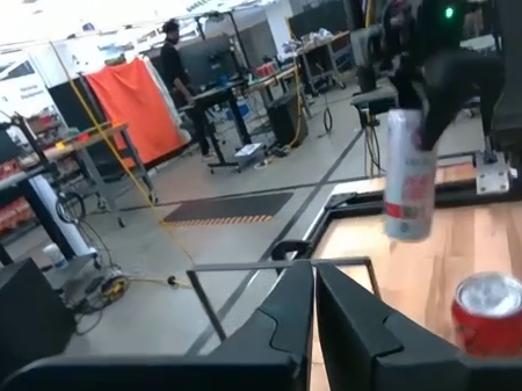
For the log: distance between the red can @ (497,312) and the table @ (415,273)? [millimeters]
266 millimetres
What's the depth of the red can @ (497,312) in this frame? [millimeters]
292 millimetres
Identify whichever of the table @ (415,273) and the slim white can @ (410,174) lies farther from the camera.
the table
What's the grasp width for the slim white can @ (410,174)? [millimeters]
54 millimetres
